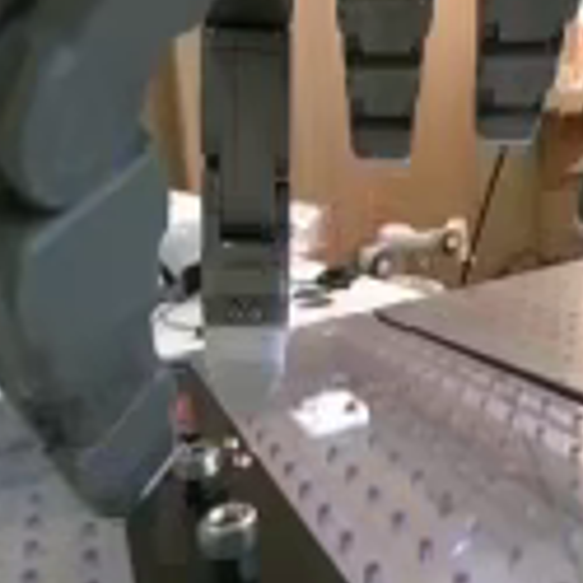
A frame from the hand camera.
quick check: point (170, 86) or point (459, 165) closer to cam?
Point (170, 86).
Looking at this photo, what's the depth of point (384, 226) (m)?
Around 3.02 m.
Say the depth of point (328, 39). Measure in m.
Around 2.86 m.
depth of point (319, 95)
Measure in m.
Around 2.85 m.
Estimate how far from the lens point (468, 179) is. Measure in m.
Around 3.21 m.
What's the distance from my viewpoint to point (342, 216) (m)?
Around 2.93 m.
